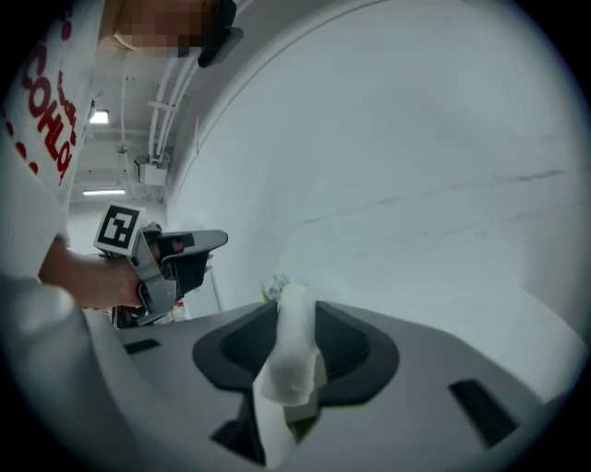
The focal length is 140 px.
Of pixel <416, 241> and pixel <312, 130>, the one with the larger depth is pixel <312, 130>.
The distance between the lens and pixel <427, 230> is 0.268 m.
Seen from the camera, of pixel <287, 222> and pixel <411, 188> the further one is pixel <287, 222>.
